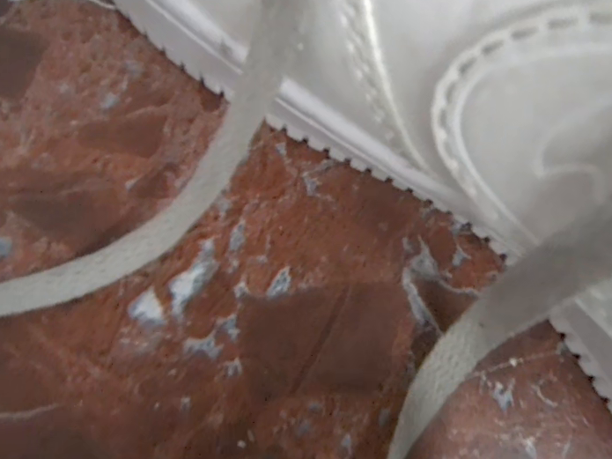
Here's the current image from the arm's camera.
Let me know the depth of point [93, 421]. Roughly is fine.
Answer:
From where the picture was taken, point [93, 421] is about 12 cm away.
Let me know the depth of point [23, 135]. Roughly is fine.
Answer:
From where the picture was taken, point [23, 135] is about 13 cm away.
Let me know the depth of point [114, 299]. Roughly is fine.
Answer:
From where the picture was taken, point [114, 299] is about 12 cm away.
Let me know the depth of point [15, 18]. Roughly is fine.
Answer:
From where the picture was taken, point [15, 18] is about 13 cm away.
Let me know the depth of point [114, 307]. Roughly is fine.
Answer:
From where the picture was taken, point [114, 307] is about 12 cm away.
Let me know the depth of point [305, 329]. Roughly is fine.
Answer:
From where the picture was taken, point [305, 329] is about 12 cm away.
